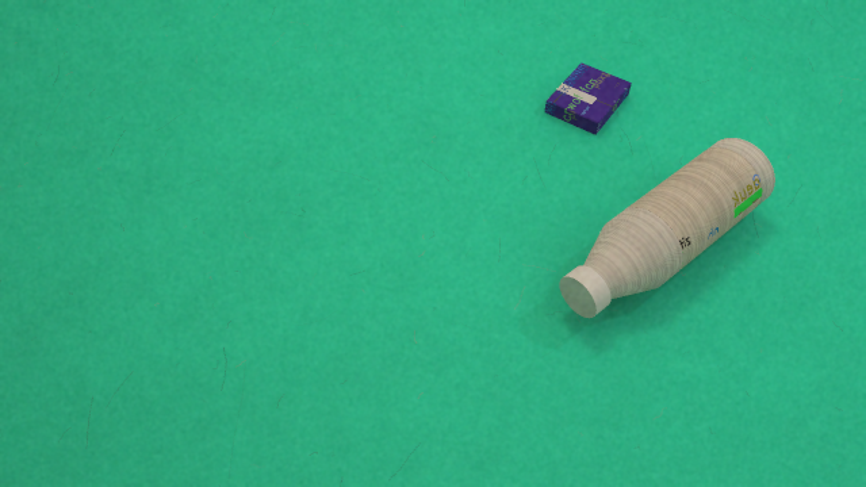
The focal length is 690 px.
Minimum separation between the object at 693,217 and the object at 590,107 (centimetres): 8.0
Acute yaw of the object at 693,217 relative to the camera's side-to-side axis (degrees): 40
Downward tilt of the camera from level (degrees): 52
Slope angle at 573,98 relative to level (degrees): 0
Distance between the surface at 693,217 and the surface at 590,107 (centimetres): 15.1
